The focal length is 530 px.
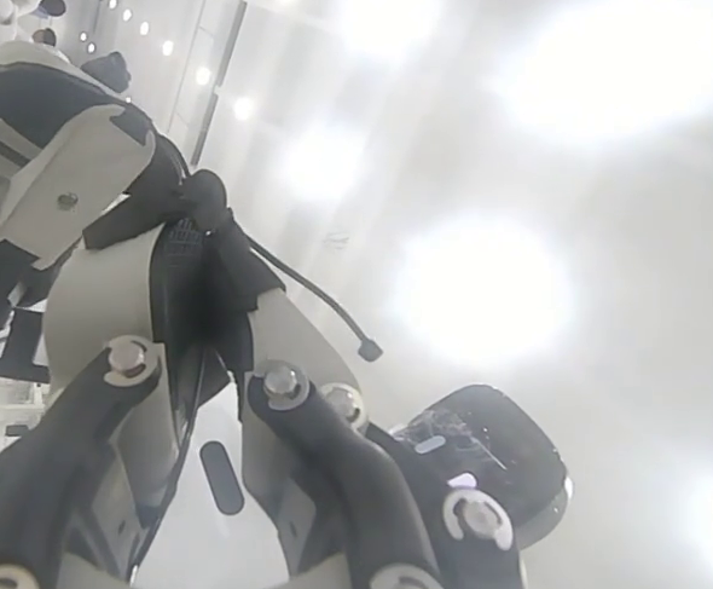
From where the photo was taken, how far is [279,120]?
5.805 meters

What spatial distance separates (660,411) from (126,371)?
5049 millimetres

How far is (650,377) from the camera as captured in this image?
15.271ft

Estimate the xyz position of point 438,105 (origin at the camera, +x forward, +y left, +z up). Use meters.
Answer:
(5.112, -0.662, 1.735)

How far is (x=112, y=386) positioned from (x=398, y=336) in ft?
17.312

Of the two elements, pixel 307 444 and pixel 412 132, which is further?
pixel 412 132

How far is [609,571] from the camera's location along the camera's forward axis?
189.58 inches

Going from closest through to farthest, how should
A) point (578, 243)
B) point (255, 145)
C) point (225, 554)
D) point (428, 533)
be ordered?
point (428, 533) → point (225, 554) → point (578, 243) → point (255, 145)

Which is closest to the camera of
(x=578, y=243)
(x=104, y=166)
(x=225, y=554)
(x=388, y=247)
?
(x=104, y=166)

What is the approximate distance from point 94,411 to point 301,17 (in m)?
6.383

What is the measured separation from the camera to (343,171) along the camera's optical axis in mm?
5511

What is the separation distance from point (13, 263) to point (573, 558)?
5.430 metres

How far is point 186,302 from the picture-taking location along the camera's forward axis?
0.123 meters

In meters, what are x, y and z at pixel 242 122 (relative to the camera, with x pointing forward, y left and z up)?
(6.048, 1.370, 2.030)

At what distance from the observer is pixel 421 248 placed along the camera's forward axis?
5.223 metres

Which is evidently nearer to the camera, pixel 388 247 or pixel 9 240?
pixel 9 240

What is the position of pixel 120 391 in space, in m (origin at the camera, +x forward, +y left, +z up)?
(0.085, 0.040, -0.016)

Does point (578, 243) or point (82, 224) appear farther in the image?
point (578, 243)

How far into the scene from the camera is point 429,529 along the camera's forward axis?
0.083 metres

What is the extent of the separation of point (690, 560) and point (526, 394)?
1372 millimetres

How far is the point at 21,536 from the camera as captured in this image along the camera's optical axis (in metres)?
0.063

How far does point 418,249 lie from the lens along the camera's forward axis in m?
5.232

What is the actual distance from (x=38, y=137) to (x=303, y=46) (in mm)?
6158
